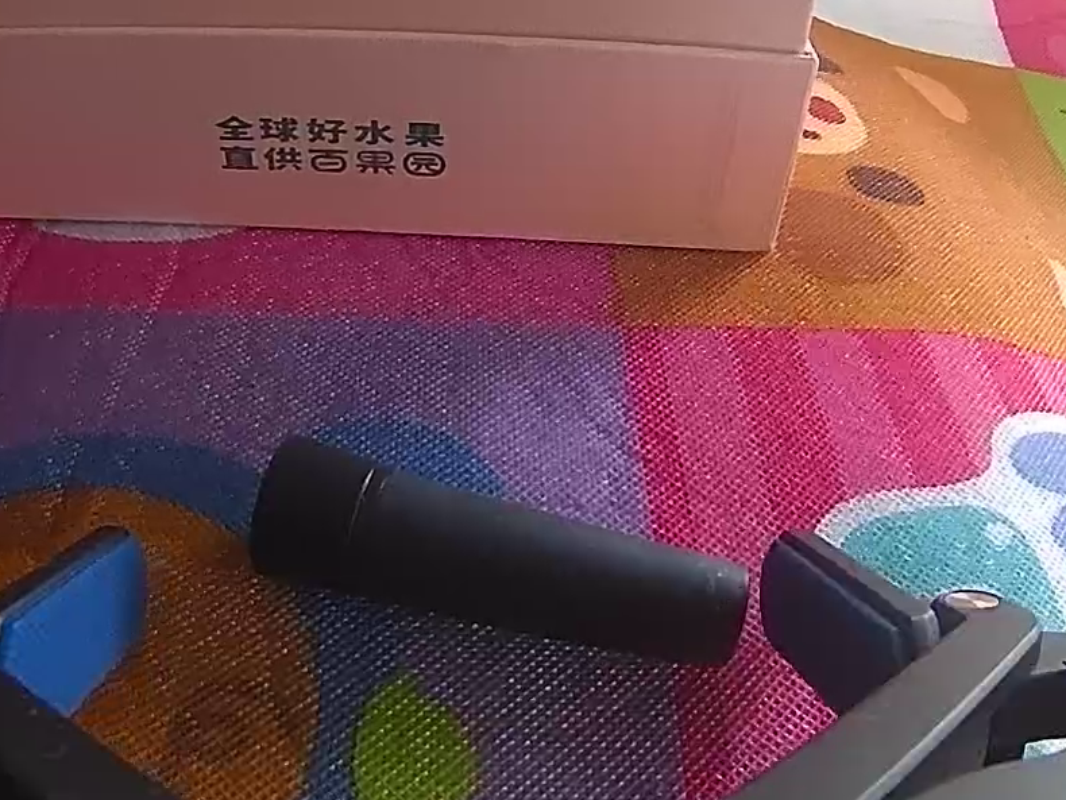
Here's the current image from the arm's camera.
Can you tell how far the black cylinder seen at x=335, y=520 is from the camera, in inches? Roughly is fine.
Maybe 6 inches.

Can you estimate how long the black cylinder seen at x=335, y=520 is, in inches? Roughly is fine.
It's 3 inches long.

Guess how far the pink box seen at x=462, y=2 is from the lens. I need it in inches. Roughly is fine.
Maybe 7 inches.

